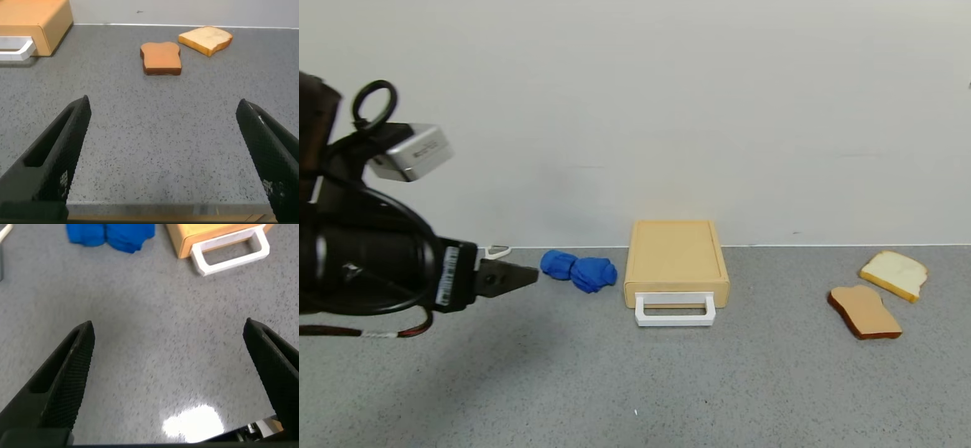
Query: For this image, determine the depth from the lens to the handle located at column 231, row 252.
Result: 42.7 centimeters
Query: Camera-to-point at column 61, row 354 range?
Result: 9.0 centimeters
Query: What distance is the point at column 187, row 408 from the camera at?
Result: 37.7 centimeters
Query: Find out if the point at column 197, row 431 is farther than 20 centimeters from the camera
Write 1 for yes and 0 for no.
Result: 1
